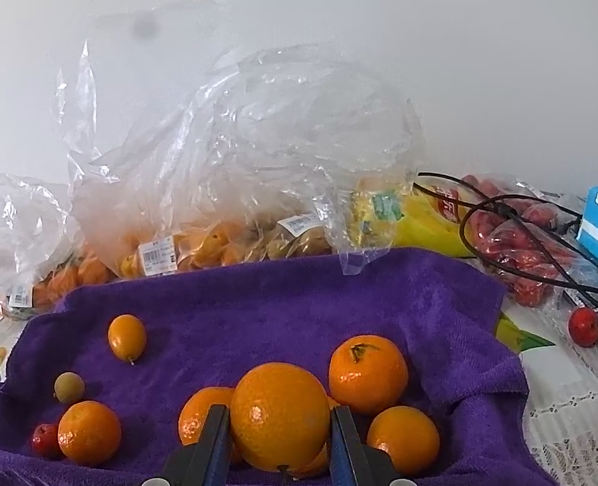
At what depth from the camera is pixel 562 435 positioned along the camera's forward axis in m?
0.152

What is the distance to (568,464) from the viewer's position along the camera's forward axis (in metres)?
0.135

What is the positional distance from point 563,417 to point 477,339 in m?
0.074

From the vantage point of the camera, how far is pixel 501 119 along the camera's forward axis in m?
0.407

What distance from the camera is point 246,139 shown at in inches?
11.82

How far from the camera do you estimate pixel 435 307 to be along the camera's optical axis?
23.1cm

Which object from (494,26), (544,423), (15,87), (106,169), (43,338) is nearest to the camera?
(544,423)

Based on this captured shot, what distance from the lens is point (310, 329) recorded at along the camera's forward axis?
274mm

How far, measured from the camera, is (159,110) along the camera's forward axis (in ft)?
1.192

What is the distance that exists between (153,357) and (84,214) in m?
0.149

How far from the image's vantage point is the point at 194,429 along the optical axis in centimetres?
16.2

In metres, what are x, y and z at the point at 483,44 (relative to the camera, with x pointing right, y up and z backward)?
(0.217, 0.248, -0.373)

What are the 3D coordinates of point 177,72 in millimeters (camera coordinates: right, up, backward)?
(-117, 176, -344)

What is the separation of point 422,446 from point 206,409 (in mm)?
103

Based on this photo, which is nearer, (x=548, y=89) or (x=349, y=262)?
(x=349, y=262)

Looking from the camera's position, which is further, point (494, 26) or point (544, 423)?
point (494, 26)

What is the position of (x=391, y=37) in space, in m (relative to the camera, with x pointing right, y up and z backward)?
(0.107, 0.243, -0.388)

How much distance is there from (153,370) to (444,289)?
216 millimetres

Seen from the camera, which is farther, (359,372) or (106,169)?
(106,169)

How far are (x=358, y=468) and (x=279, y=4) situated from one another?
45.5cm

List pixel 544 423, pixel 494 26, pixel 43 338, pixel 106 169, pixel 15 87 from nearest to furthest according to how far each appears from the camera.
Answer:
1. pixel 544 423
2. pixel 106 169
3. pixel 43 338
4. pixel 494 26
5. pixel 15 87

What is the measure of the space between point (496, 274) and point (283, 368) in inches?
9.21

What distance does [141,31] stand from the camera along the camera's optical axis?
0.973ft
